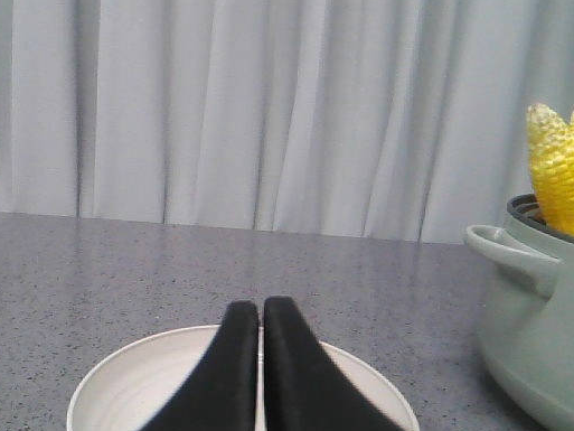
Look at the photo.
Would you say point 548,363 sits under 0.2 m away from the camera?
no
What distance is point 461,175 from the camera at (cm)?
77.8 cm
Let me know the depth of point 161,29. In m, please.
0.706 m
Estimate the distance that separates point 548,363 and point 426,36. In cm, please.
50.7 cm
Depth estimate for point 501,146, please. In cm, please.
76.9 cm
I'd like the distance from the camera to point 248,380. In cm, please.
8.6 cm
